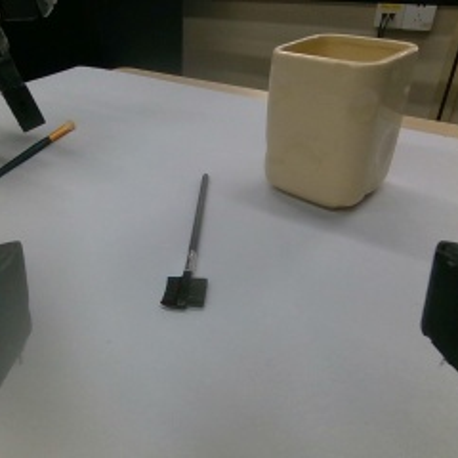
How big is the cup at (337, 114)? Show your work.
Actual size ~ 13.9 cm
Edges: (328, 207), (346, 34)
Apparent size = sqrt((346 - 328)**2 + (207 - 34)**2) = 174 px
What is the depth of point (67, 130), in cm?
47.4
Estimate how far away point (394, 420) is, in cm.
18.0
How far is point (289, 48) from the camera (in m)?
0.30
